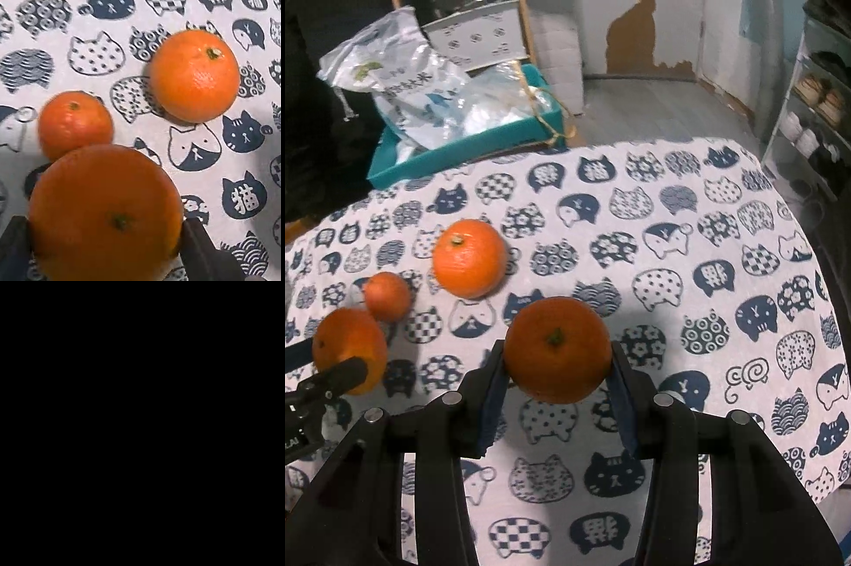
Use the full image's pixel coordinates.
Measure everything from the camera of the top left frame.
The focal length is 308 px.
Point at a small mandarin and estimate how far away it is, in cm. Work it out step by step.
Location: (75, 123)
Edges: (38, 133), (108, 110)
Apparent size = sqrt((108 - 38)**2 + (133 - 110)**2) = 74 px
Real size ~ 4.1 cm
Distance = focal length * real size / apparent size = 308 * 4.1 / 74 = 17.1 cm
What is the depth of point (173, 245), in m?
0.106
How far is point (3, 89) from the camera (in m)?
0.201
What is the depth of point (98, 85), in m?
0.216
